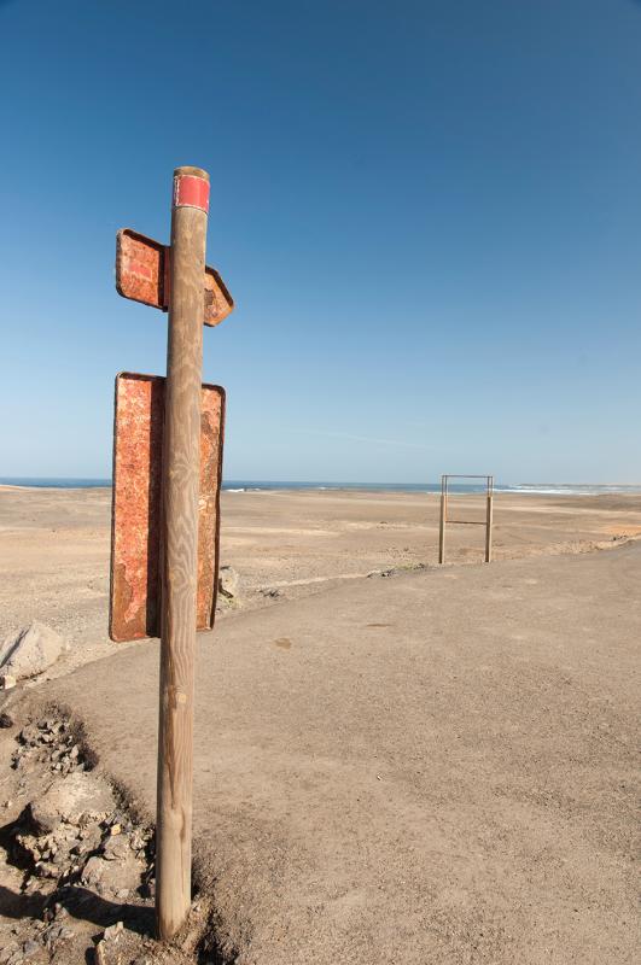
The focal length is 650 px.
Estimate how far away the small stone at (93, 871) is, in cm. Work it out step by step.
Endpoints: (98, 857), (87, 886)
True span: about 15.1 cm
Apparent span = sqrt((98 - 87)^2 + (886 - 857)^2) = 31 px
Distance = focal length * true span / apparent span = 650 * 15.1 / 31 = 316.6 cm
